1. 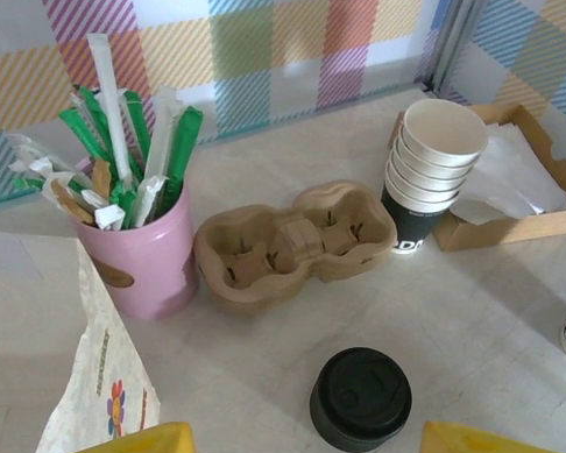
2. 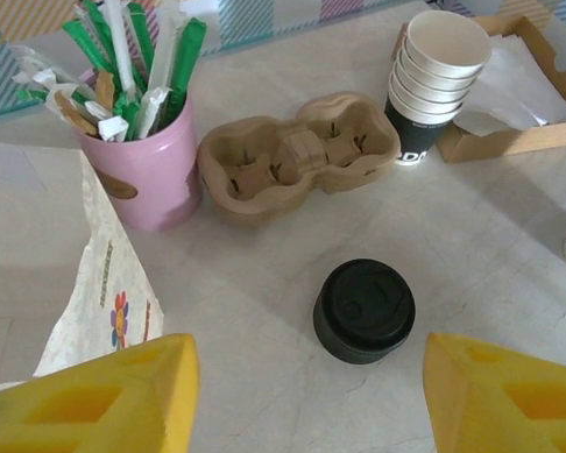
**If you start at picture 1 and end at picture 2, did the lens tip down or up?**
down

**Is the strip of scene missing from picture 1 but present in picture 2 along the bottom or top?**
bottom

